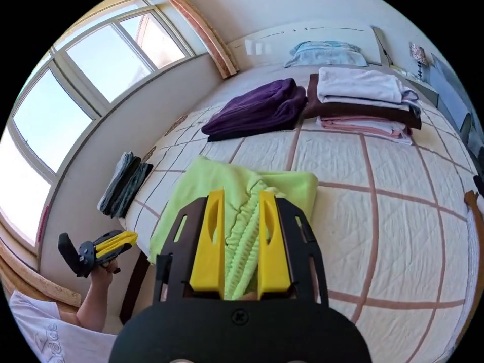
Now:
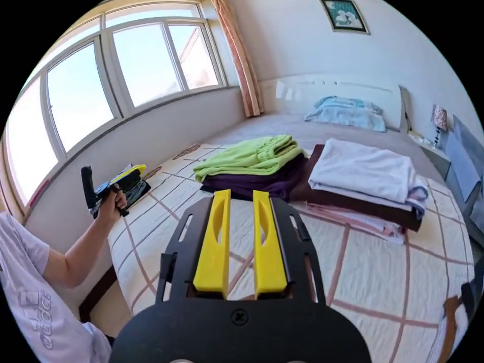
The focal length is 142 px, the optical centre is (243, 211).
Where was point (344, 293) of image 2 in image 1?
[381, 182]
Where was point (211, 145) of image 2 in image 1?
[199, 111]
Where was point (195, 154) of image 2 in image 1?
[186, 123]
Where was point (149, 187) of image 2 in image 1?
[151, 166]
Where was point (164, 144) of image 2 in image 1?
[151, 126]
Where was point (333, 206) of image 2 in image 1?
[344, 116]
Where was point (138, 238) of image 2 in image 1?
[159, 208]
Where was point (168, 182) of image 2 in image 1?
[170, 153]
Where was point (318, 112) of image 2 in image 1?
[296, 57]
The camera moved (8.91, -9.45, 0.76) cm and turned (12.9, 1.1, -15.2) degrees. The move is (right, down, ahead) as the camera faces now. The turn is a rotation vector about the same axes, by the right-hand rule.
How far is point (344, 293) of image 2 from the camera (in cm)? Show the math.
In image 1: (381, 182)
Lens distortion: too large to triangulate
Depth ≈ 20.6 cm
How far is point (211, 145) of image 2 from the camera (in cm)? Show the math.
In image 1: (199, 111)
Lens distortion: too large to triangulate
Depth ≈ 111.7 cm
